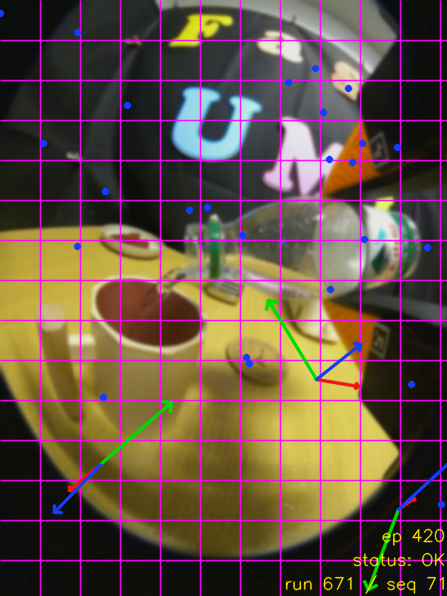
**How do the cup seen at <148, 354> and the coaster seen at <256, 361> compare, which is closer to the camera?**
the cup

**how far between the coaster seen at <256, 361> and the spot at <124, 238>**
around 489 mm

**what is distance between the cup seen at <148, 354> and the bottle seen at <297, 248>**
around 91 mm

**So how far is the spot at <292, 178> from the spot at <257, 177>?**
around 137 mm

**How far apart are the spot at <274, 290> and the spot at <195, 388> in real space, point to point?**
around 167 mm

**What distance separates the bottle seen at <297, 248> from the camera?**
around 95 mm

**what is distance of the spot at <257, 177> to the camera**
around 606 mm

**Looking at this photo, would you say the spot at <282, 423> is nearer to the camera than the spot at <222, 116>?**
yes

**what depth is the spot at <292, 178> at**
around 592 mm

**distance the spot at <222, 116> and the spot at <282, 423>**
around 837 mm

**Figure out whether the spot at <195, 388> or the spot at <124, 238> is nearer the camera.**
the spot at <195, 388>

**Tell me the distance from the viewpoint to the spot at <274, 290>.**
around 109 mm

